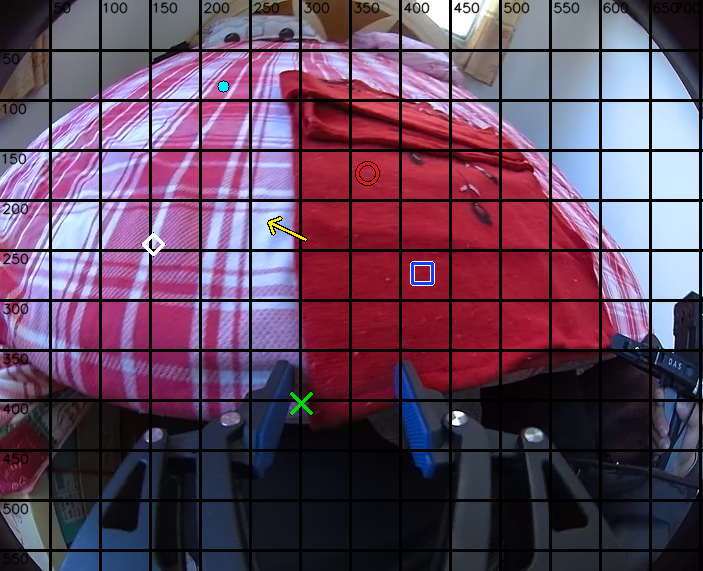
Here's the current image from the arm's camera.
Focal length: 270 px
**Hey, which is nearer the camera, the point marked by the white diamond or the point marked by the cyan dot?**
The point marked by the white diamond

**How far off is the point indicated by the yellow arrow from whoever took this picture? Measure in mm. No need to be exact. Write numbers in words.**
One hundred fifty-one millimetres

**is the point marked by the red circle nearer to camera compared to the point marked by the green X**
Nope

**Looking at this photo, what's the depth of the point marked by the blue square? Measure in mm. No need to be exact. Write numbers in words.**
One hundred fifty-five millimetres

